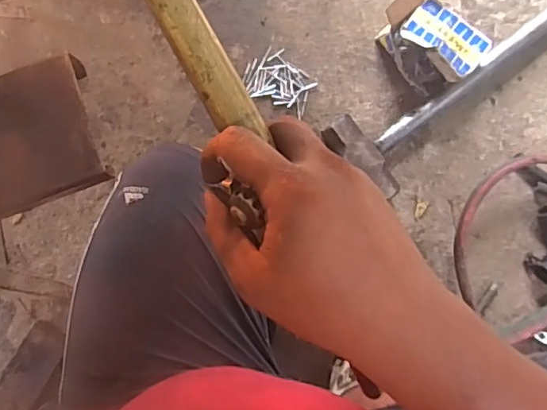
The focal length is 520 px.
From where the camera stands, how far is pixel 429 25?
816mm

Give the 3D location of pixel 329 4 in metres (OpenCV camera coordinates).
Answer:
(0.093, -0.350, 0.885)

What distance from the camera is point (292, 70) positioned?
0.876 metres

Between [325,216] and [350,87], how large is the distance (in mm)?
657

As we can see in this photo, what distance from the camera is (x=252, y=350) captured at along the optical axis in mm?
566

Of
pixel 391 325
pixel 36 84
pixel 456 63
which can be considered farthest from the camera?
pixel 456 63

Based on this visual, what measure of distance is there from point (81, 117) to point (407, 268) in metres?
0.234

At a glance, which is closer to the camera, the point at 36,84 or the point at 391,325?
the point at 391,325

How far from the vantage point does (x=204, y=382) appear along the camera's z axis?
0.433 m

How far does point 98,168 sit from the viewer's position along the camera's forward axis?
1.182 feet

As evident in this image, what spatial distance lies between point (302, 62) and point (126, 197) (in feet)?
1.486

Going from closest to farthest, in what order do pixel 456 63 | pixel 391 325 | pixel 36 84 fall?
pixel 391 325
pixel 36 84
pixel 456 63

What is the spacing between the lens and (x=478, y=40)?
832 millimetres

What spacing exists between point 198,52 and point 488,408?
236 millimetres

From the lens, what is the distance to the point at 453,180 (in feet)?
3.013

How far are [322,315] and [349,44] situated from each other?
2.300 ft

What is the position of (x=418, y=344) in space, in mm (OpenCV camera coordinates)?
(68, 65, 287)

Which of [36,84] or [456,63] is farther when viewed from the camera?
[456,63]

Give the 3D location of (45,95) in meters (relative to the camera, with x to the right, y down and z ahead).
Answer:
(-0.166, -0.079, 0.349)

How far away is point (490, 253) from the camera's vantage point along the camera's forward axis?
927mm

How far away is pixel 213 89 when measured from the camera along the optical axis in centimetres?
30.5

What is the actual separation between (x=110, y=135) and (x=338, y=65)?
0.408m
